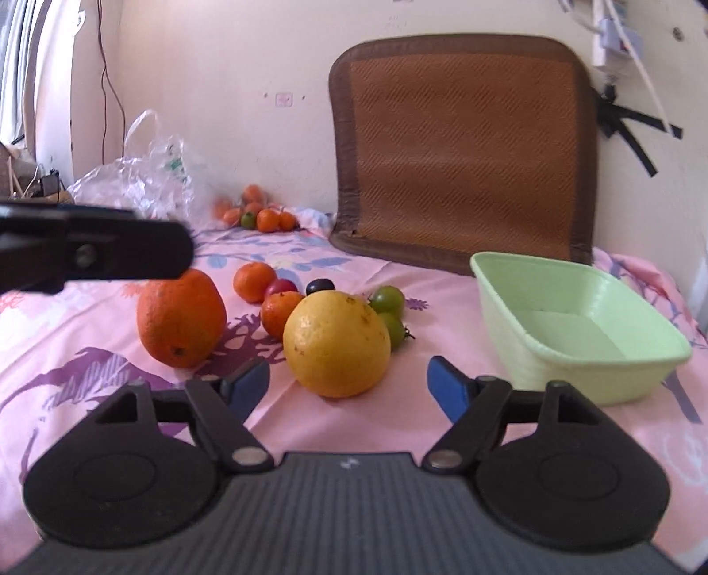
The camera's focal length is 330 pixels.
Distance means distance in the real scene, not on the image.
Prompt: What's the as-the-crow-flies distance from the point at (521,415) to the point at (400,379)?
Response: Approximately 5.2 inches

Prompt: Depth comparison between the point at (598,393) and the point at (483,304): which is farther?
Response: The point at (483,304)

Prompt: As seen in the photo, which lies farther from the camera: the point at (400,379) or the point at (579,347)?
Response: The point at (579,347)

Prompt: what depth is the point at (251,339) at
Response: Approximately 9.6 inches

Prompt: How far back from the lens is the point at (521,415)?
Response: Approximately 3.1 inches

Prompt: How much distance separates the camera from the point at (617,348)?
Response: Approximately 9.1 inches

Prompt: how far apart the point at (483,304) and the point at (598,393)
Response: Approximately 4.9 inches

